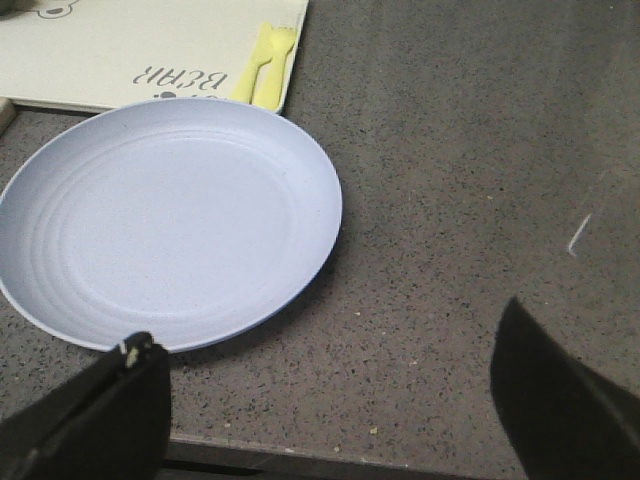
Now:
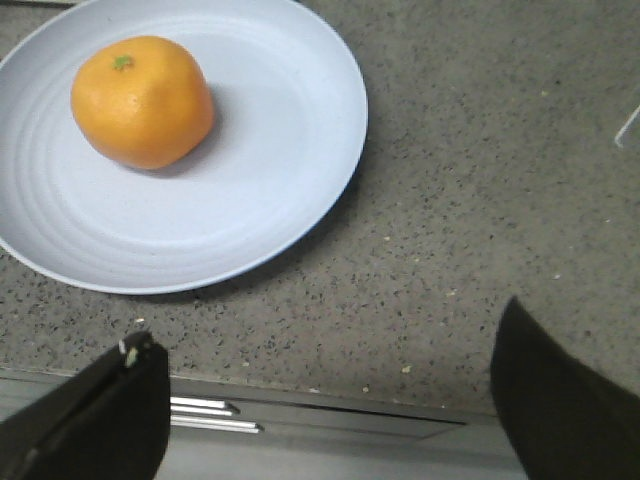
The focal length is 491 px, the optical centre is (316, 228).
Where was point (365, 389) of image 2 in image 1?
[336, 449]
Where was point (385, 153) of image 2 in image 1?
[357, 242]
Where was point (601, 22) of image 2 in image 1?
[535, 142]
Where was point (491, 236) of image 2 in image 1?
[447, 314]
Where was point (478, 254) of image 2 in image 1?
[437, 329]
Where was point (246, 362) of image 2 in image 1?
[228, 423]
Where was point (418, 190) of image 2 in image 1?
[385, 273]
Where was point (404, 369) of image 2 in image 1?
[372, 430]
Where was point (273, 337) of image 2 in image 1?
[254, 400]
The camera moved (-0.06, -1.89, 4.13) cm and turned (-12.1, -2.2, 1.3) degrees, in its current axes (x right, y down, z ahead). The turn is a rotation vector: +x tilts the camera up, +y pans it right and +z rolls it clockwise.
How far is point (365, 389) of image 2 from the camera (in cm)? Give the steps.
In image 1: (336, 449)
Lens distortion: small
Without the rotation = (336, 449) rotated by (12.1, 2.2, -1.3) degrees = (357, 333)
Parallax in y = 333 - 389 = -56 px
Pixels from centre = 333 - 228 = 105 px
Depth = (focal length * move down - pixels from centre * move ahead) / parallax = (491 * (-1.89) - 105 * 4.13) / (-56) = (-927.99 - 433.65) / (-56) = -1361.64 / (-56) = 24.3 cm
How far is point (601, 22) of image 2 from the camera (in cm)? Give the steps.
In image 1: (535, 142)
Lens distortion: small
Without the rotation = (535, 142) rotated by (12.1, 2.2, -1.3) degrees = (570, 21)
Parallax in x = 570 - 601 = -31 px
Pixels from centre = 570 - 316 = 254 px
Depth = (focal length * move right - pixels from centre * move ahead) / parallax = (491 * (-0.06) - 254 * 4.13) / (-31) = (-29.46 - 1049.02) / (-31) = -1078.48 / (-31) = 34.8 cm
